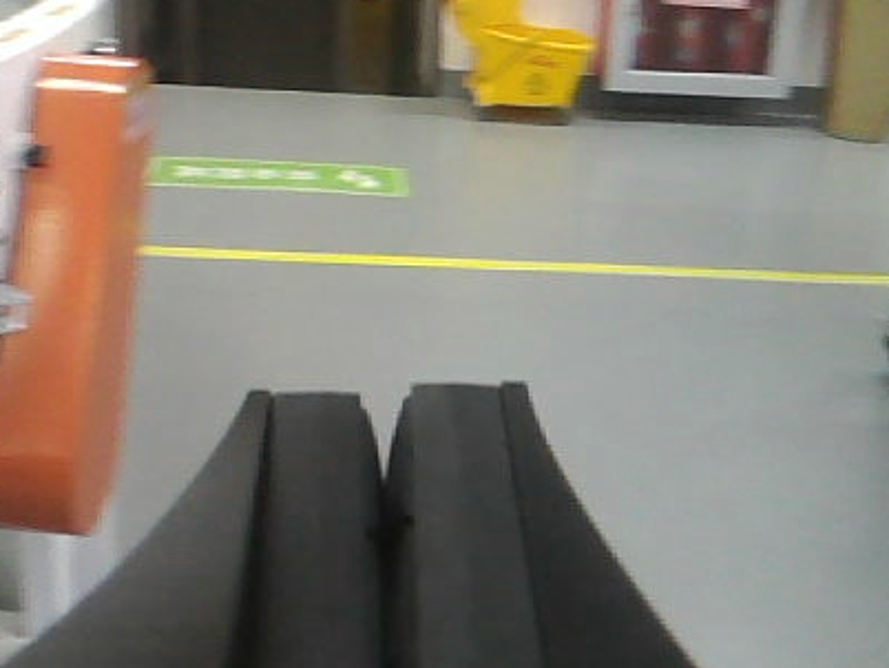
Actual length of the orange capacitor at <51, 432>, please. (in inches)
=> around 16.8 inches
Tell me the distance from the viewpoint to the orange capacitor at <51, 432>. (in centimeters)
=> around 94.2 centimeters
